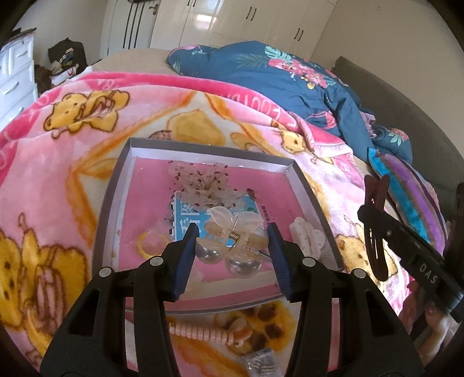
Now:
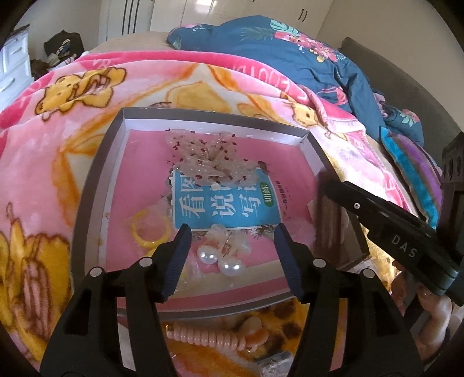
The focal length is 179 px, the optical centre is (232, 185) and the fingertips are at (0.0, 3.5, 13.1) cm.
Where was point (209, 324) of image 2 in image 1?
[204, 322]
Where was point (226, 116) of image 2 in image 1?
[220, 149]
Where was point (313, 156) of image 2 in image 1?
[297, 183]
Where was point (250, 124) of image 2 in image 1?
[241, 156]
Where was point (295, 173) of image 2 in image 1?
[280, 198]
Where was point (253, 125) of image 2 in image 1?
[244, 156]
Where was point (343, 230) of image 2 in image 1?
[319, 248]
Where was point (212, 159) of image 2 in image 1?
[207, 188]
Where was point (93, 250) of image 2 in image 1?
[108, 260]
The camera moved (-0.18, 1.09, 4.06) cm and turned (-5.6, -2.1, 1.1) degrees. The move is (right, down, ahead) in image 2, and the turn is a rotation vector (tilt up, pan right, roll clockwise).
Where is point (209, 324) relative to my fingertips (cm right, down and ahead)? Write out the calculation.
Same point in image 1: (204, 322)
Lens distortion: too large to triangulate
Depth: about 11.8 cm
Right of the camera: about -2.0 cm
Down from the camera: about 11.9 cm
Offset = (right, down, depth) - fingertips = (-2.0, 11.9, 11.8) - (0.0, 3.5, 13.1) = (-2.0, 8.4, -1.3) cm
If I closed now, would that point be between the fingertips? no
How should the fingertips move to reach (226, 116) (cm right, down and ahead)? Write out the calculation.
Same point in image 1: (220, 149)
Lens distortion: too large to triangulate
Depth: about 24.2 cm
Right of the camera: about -0.7 cm
Down from the camera: about -9.7 cm
Offset = (right, down, depth) - fingertips = (-0.7, -9.7, 24.2) - (0.0, 3.5, 13.1) = (-0.7, -13.2, 11.1) cm
If I closed now, would that point be between the fingertips? no
